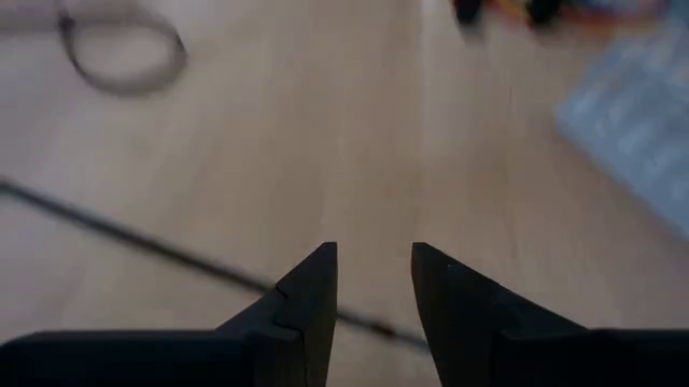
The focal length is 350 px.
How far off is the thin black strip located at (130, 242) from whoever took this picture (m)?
The camera is 0.137 metres from the thin black strip located at (130, 242).
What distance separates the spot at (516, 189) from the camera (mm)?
The camera is 164 millimetres from the spot at (516, 189).
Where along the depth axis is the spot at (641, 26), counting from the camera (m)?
Its depth is about 0.239 metres.
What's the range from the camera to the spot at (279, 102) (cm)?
Estimated at 18.2 centimetres.
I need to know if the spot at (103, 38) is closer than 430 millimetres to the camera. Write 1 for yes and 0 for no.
1
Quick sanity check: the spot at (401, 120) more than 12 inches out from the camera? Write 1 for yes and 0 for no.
0
